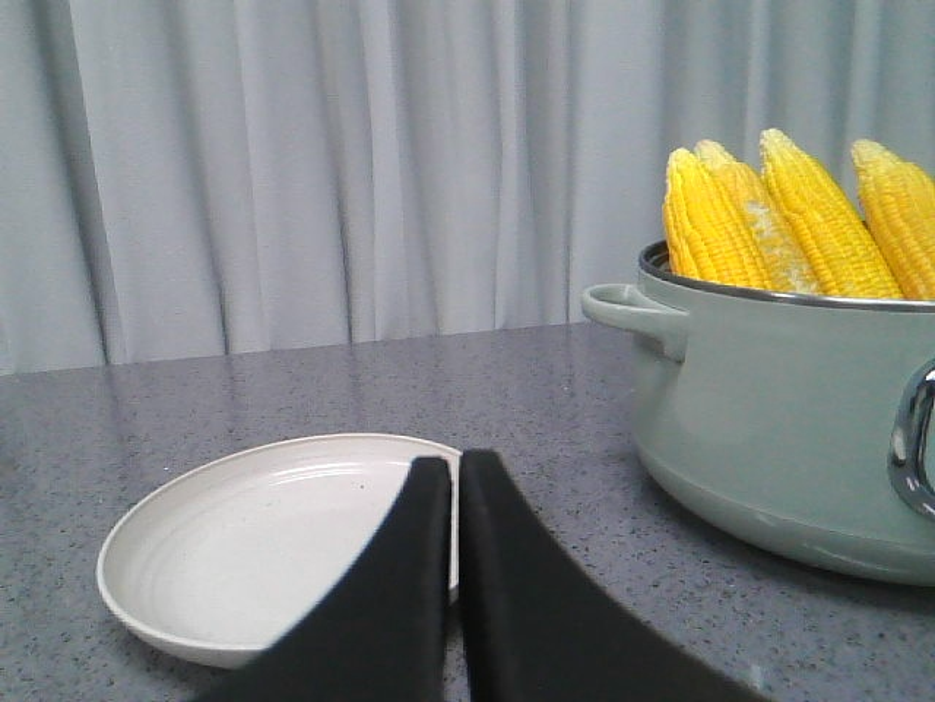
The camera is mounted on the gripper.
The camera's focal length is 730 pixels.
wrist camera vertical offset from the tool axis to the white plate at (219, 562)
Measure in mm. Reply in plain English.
Looks like 176 mm down.

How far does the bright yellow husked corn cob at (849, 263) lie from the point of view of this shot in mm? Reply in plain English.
Maybe 429 mm.

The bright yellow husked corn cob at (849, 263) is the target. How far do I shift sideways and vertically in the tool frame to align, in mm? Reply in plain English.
The gripper should go 237 mm to the right and 55 mm down.

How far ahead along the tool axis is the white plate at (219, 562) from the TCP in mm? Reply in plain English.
198 mm more.

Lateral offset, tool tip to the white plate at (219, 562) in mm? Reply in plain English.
113 mm to the left, approximately.

